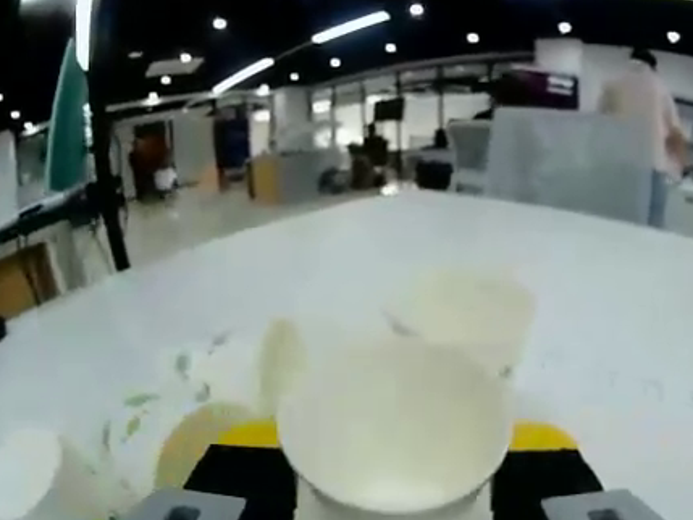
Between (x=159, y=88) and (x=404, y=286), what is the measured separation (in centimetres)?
674.9

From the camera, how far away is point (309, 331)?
302 millimetres

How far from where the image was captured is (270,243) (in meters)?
0.584

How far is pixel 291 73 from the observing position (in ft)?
17.380

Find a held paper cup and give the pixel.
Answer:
(396, 441)

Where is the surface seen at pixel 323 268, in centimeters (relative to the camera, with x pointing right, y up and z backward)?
(-3.0, -1.2, -44.8)

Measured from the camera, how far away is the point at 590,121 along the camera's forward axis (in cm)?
61.7

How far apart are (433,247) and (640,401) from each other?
369 mm

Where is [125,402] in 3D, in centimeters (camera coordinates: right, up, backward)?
(-17.9, -10.9, -21.1)

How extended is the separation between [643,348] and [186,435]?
0.337m

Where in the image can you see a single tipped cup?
(37, 488)

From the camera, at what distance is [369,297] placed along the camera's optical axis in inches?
14.12

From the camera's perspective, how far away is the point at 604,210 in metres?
0.613

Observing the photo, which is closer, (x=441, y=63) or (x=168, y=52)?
(x=168, y=52)

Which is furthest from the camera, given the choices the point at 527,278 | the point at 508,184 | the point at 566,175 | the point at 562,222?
the point at 508,184

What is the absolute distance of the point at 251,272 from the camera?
1.507 feet

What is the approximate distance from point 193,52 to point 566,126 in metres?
5.413

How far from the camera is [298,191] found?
527.1 cm

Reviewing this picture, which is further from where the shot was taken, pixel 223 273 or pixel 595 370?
pixel 223 273
